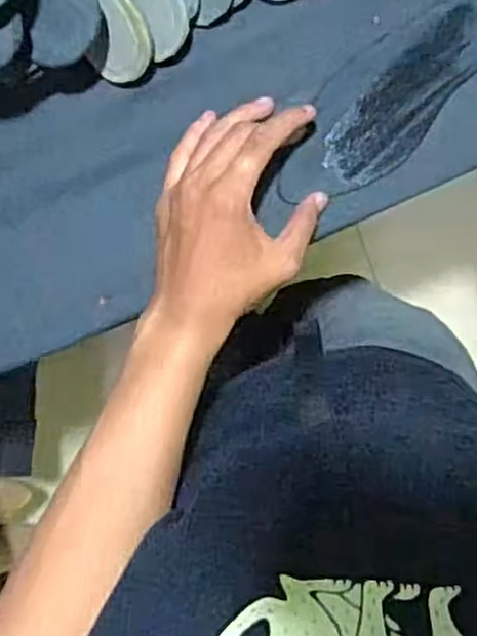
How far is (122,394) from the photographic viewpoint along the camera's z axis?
0.438m

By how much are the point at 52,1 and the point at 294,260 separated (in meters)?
0.219

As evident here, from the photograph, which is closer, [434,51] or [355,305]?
[434,51]

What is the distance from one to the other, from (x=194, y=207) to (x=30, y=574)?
228mm

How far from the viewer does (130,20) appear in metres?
0.449

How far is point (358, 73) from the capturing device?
48.7cm

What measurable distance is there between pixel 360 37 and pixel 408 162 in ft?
0.309

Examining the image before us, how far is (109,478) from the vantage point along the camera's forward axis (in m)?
0.414

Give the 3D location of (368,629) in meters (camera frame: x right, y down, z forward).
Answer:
(0.050, 0.117, 0.280)

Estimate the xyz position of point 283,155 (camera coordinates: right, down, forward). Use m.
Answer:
(0.032, -0.115, 0.494)

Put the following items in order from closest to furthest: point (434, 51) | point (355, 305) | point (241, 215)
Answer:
point (241, 215), point (434, 51), point (355, 305)

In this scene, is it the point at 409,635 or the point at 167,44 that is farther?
the point at 167,44

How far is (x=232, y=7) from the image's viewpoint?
1.535 feet

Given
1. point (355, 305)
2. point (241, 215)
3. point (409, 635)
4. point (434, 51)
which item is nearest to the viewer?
point (409, 635)

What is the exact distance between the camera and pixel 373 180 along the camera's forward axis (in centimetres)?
49.6

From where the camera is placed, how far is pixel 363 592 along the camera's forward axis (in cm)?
29.7

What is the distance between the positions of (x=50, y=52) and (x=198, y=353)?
209mm

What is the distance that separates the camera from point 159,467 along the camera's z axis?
16.86 inches

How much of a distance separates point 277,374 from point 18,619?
0.800ft

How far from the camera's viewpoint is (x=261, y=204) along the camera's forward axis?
49.4cm

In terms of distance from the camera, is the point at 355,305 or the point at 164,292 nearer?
the point at 164,292

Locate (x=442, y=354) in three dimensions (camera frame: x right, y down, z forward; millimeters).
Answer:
(195, 33, 684)

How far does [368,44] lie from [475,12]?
76 mm
